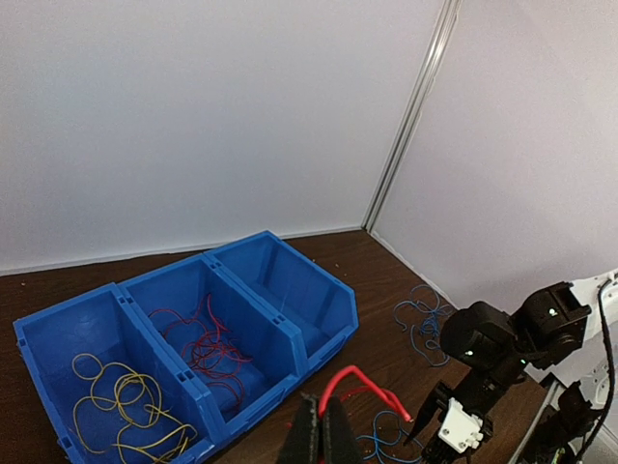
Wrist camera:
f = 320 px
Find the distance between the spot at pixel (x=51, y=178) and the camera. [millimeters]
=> 431
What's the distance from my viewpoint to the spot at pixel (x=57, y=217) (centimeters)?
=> 47.2
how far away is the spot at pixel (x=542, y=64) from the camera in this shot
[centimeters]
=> 56.5
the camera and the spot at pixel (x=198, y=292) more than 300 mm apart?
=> Yes.
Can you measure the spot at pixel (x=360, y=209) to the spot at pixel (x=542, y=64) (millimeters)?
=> 671
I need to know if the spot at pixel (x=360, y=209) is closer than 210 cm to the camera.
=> Yes.
